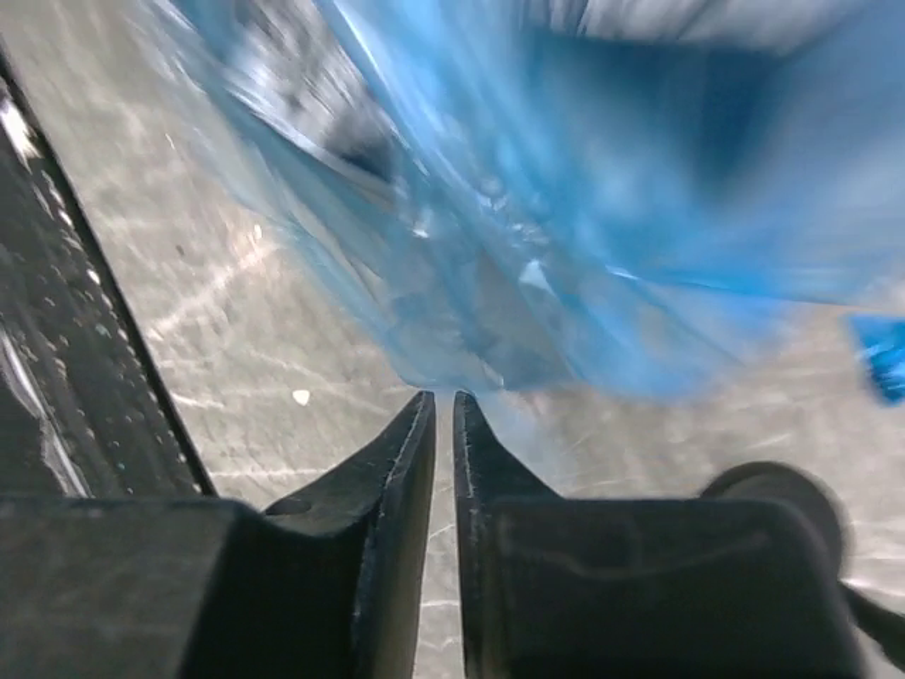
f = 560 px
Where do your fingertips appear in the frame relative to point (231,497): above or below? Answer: above
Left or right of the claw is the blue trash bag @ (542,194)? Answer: right
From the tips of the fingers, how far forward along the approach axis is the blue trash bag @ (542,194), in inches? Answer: 8.1 inches
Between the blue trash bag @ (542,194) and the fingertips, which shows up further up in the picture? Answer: the blue trash bag @ (542,194)
